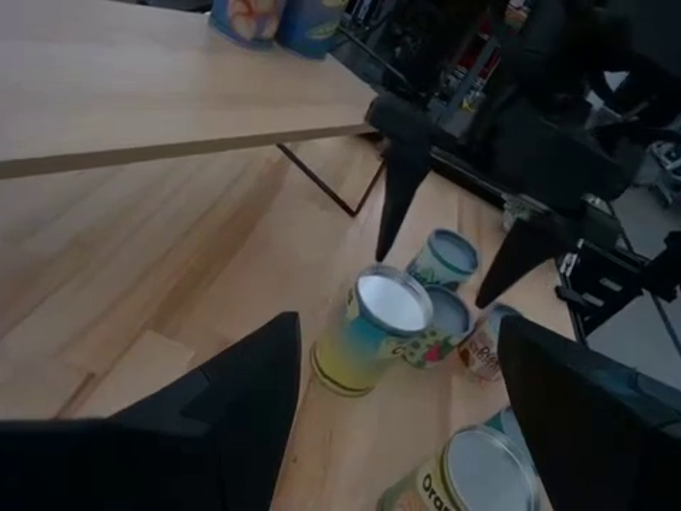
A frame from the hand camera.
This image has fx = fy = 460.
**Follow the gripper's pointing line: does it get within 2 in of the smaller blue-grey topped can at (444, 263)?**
No.

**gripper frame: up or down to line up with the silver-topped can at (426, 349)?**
Down.

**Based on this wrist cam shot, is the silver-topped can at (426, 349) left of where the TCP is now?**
No.

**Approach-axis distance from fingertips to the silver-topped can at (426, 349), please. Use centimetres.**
Around 29.0 cm.

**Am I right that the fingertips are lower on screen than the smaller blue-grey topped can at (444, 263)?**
Yes.

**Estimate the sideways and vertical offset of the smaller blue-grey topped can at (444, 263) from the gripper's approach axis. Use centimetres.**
Right by 6.7 cm, down by 10.7 cm.

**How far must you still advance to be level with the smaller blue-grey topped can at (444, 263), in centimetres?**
Around 34.0 cm.

